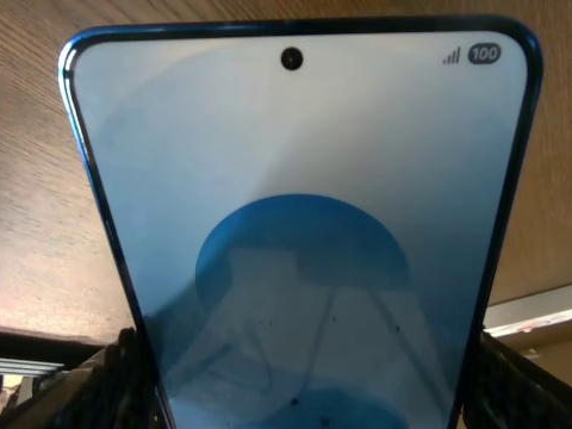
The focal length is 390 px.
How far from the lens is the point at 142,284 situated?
0.081 metres

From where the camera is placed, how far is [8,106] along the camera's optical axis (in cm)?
14.6

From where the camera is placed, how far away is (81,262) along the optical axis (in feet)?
0.822

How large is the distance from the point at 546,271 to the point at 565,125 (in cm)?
22.2

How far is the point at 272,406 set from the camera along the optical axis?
0.094 meters

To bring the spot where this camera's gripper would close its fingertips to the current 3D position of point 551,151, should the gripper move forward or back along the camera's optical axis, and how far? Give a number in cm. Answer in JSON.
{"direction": "forward", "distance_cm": 9.9}

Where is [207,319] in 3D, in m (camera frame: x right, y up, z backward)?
(-0.016, -0.022, -0.083)

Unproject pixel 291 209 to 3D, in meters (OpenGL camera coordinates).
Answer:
(0.001, 0.001, -0.070)

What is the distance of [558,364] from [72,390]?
0.876 metres

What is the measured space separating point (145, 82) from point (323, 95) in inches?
1.13

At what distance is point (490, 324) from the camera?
0.430 meters

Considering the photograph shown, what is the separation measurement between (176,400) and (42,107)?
118 millimetres

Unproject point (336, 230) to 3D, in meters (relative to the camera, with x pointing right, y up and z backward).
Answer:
(0.009, -0.003, -0.071)

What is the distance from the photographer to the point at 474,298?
0.075 metres

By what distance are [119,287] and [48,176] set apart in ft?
0.420

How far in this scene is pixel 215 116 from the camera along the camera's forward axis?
6.4 centimetres

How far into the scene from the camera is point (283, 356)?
8.6 centimetres

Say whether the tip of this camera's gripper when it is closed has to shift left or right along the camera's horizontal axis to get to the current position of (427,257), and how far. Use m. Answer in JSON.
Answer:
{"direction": "right", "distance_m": 0.022}

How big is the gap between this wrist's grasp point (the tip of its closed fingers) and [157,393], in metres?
0.038

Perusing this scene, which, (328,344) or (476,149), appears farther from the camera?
(328,344)

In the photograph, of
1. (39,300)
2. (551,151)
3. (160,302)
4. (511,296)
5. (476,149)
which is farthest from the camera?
(511,296)

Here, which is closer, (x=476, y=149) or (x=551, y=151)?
(x=476, y=149)

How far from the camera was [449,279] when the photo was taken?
0.073 metres

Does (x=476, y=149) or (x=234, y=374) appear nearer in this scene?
(x=476, y=149)

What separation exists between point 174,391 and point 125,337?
1.8 cm

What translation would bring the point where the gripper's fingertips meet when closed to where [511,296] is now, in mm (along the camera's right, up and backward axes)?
(238, -54, -305)

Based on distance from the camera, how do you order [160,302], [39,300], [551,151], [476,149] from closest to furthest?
[476,149], [160,302], [551,151], [39,300]
